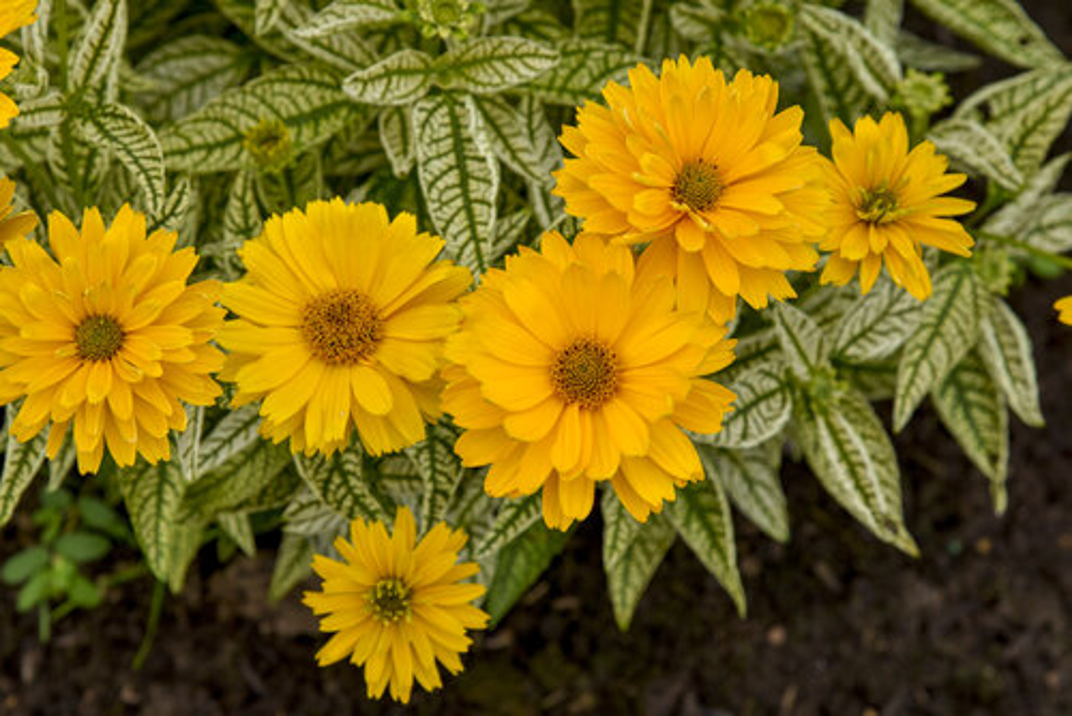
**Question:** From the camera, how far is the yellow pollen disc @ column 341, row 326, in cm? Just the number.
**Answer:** 34.2

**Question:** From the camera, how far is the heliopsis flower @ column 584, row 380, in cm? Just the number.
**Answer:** 33.4

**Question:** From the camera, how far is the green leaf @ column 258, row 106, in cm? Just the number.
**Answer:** 41.1

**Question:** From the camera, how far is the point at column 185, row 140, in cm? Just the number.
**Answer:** 40.3

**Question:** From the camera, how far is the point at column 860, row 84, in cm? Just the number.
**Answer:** 44.6

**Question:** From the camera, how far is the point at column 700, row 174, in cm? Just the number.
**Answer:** 34.0

